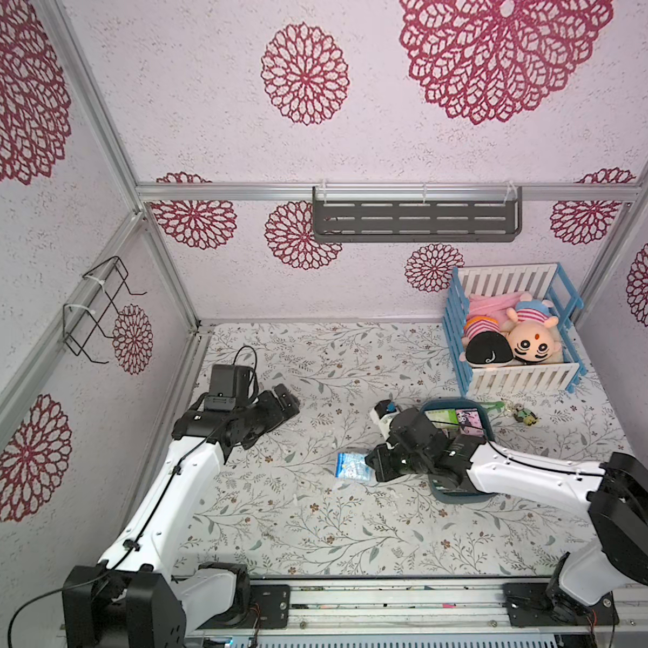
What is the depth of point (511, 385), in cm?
104.8
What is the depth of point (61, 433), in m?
0.749
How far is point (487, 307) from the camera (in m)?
1.142
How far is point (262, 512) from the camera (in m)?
0.872
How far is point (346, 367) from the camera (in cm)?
113.5
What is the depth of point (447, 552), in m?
0.821
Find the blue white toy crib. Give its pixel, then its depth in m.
(467, 280), 1.098 m
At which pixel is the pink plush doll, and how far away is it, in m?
(485, 345), 1.030 m
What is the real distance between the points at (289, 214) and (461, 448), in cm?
72.3
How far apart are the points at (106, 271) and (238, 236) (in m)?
0.340
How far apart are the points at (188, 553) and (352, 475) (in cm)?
36.8
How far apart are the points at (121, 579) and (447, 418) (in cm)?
70.3
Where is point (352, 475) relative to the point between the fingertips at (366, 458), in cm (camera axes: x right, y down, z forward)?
-2.8, 3.5, -0.6
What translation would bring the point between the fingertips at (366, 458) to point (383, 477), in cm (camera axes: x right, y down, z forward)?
3.0, 0.9, -10.9
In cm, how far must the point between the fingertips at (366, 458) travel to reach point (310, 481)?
16.4
